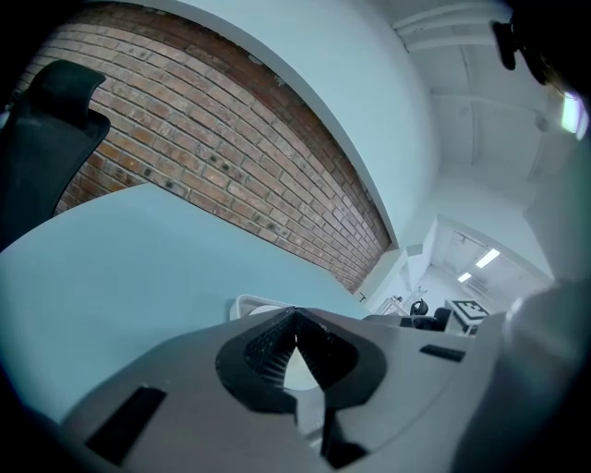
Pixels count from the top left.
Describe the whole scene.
A wide, rounded view shows a gripper over a pale table, with a light-edged object partly hidden behind it. Beyond the table are a brick wall and a dark chair back, under white walls and a white ceiling. On the right, the room opens to a brighter area with ceiling lights and some dark and white items.
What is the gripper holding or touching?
The gripper doesn't clearly appear to be holding anything, and its tips hide whether it touches the light-edged object behind them.
Estimate, in the real 3D scene, the distance from the brick wall seen at (223, 158) to the spot at pixel (344, 247).
About 109.9 cm
Relative to the camera, is the spot at pixel (379, 203) farther off than the brick wall seen at (223, 158)? Answer yes or no.
Yes
Say whether the spot at pixel (385, 198) is located less than 70 cm from the camera that shot this. Answer yes or no.
No
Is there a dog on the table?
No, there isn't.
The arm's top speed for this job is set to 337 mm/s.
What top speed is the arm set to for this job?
The arm's top speed is set to 337 mm/s.
